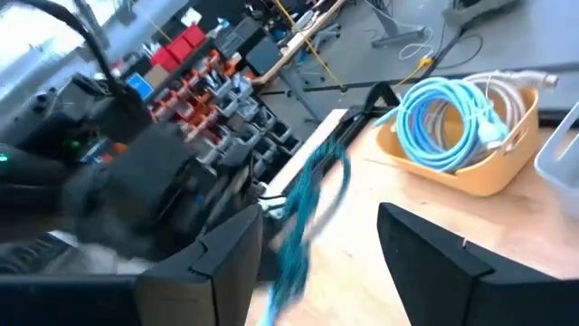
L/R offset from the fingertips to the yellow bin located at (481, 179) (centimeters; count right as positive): 23
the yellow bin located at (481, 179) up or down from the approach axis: down
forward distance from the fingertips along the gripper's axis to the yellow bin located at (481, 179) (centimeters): 24
